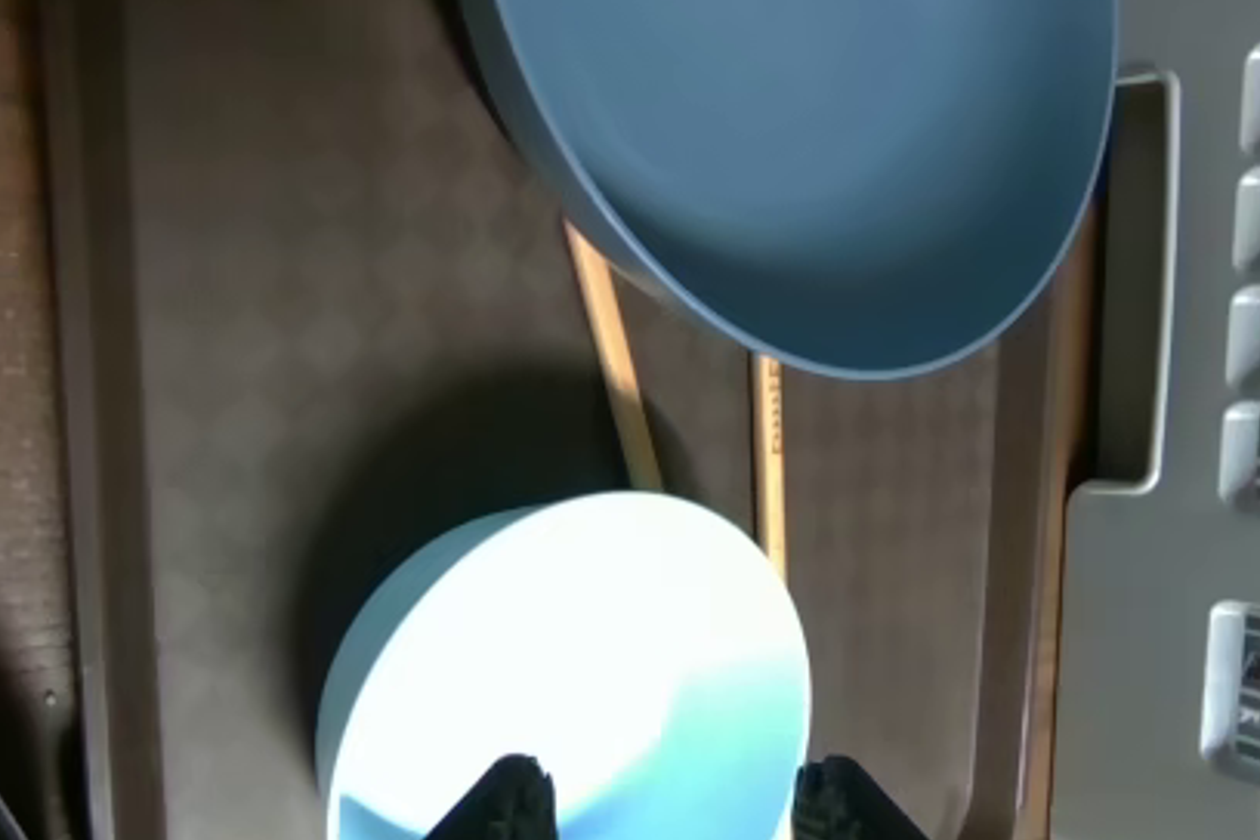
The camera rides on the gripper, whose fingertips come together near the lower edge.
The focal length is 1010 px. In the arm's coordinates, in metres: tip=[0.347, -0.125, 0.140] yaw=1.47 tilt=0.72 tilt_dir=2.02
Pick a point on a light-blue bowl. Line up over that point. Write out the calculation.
Light-blue bowl: at (575, 637)
Going straight down, the gripper lands at: (246, 551)
Gap right in the picture ≈ 0.079 m
Gap up in the picture ≈ -0.031 m
Picture right, in the arm's axes = (cos(yaw), sin(yaw)) = (cos(1.47), sin(1.47)) = (0.101, 0.995)
Picture up, in the arm's axes = (-sin(yaw), cos(yaw)) = (-0.995, 0.101)
Move = gap right × picture right + gap up × picture up = 0.079 × (0.101, 0.995) + (-0.031) × (-0.995, 0.101) = (0.039, 0.075) m
New position = tip + move = (0.347, -0.125) + (0.039, 0.075) = (0.386, -0.050) m
Distance to move = √(0.039² + 0.075²) = 0.085 m
Lined up to begin with (within 0.02 m)? 0.085 ≥ 0.02, so no
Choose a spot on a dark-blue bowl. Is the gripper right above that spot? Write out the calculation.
Dark-blue bowl: at (801, 69)
Going straight down, the gripper lands at: (246, 551)
Gap right in the picture ≈ 0.153 m
Gap up in the picture ≈ 0.122 m
Picture right, in the arm's axes = (cos(yaw), sin(yaw)) = (cos(1.47), sin(1.47)) = (0.101, 0.995)
Picture up, in the arm's axes = (-sin(yaw), cos(yaw)) = (-0.995, 0.101)
Move = gap right × picture right + gap up × picture up = 0.153 × (0.101, 0.995) + 0.122 × (-0.995, 0.101) = (-0.106, 0.165) m
New position = tip + move = (0.347, -0.125) + (-0.106, 0.165) = (0.241, 0.040) m
Distance to move = √((-0.106)² + 0.165²) = 0.196 m
Lined up (within 0.02 m)? 0.196 ≥ 0.02, so no
